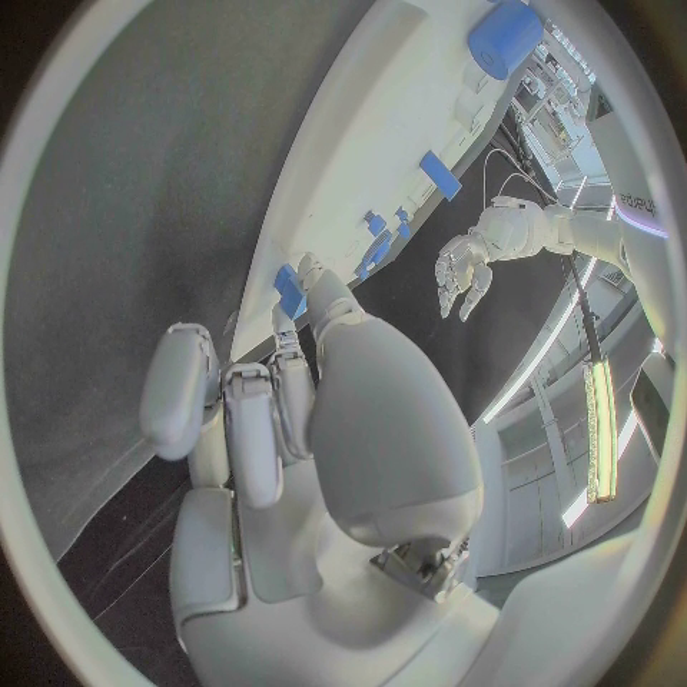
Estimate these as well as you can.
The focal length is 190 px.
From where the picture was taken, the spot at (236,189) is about 0.057 m away.
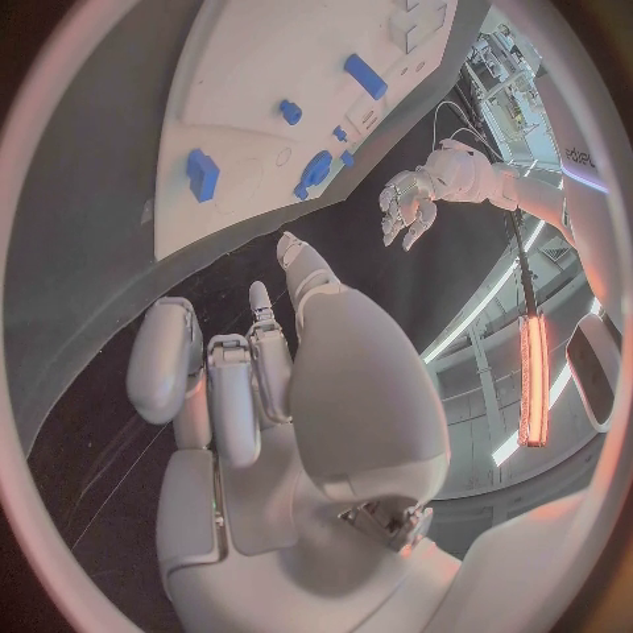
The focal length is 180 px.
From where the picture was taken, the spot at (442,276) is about 1.065 m away.
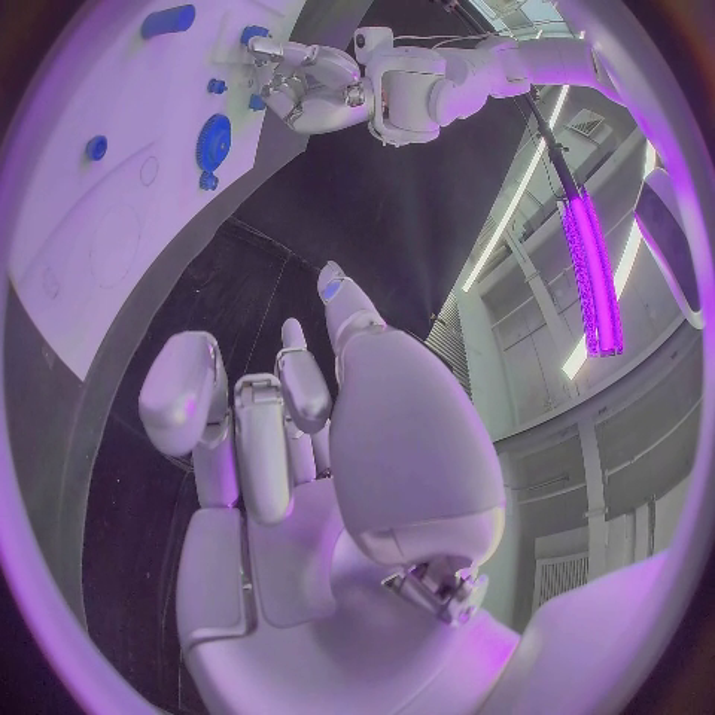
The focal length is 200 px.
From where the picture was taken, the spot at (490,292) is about 2.621 m away.
